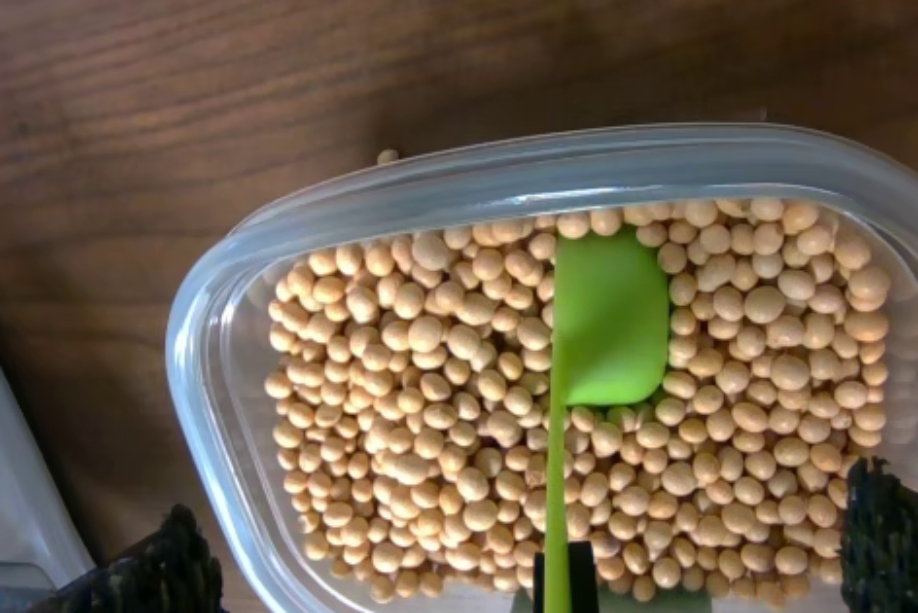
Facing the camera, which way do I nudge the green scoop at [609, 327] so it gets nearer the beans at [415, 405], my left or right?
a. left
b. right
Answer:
b
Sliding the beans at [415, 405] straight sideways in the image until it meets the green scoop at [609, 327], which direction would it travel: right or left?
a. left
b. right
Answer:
b
